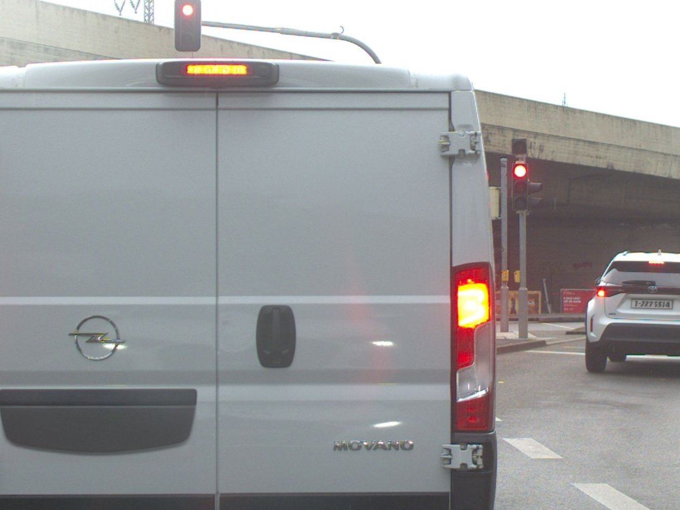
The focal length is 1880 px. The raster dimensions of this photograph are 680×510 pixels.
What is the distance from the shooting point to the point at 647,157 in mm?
61346

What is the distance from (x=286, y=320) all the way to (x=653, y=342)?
1745 centimetres

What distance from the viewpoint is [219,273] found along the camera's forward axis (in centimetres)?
668

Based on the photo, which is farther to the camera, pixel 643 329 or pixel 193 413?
pixel 643 329

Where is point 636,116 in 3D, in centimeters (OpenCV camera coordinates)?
(957, -445, 6080)

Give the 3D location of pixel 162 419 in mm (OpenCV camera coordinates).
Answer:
(-627, 578, 6635)

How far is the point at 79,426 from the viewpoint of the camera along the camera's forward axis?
6.65m

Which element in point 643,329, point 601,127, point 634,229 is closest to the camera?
point 643,329

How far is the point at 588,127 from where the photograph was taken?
191 ft

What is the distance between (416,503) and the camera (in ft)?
21.8

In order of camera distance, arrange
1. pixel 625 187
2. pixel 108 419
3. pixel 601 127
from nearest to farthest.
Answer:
pixel 108 419 < pixel 601 127 < pixel 625 187

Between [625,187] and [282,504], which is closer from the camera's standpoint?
[282,504]

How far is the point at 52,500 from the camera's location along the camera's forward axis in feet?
21.9

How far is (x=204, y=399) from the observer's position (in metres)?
6.67

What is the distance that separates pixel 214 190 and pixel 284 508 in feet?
3.77

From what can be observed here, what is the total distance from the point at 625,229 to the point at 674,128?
995 cm

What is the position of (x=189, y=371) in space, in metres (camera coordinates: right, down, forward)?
(-0.54, 0.41, 6.70)

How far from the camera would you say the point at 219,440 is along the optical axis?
6.67m

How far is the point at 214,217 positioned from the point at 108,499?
1058 millimetres

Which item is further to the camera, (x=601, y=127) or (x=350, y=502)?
(x=601, y=127)

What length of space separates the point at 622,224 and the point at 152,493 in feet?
219

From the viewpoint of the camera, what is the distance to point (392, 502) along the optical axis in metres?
6.72

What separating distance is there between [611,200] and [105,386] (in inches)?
2315
